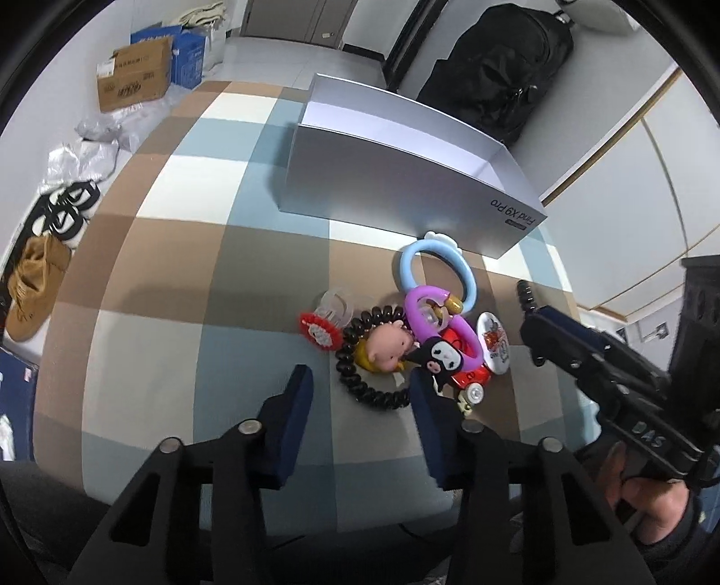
Q1. Measure the straight-line distance from the red flower clip seen at x=320, y=333 to the open silver box seen at x=405, y=194. Give it in cm. No need to be exact.
A1. roughly 10 centimeters

Q2. Could you check if pixel x=288, y=397 is closer to the camera than 20 centimeters? Write 1 for yes and 0 for no.
A2. 1

Q3. depth of the round badge seen at x=495, y=338
Give it in cm. No need to be exact.
A3. roughly 17 centimeters

Q4. From the camera, how far is the open silver box seen at x=405, y=194, in cm? No need to be exact.
A4. roughly 15 centimeters

Q5. What is the depth value of the red flower clip seen at x=320, y=333, in cm? No need to be exact.
A5. roughly 12 centimeters

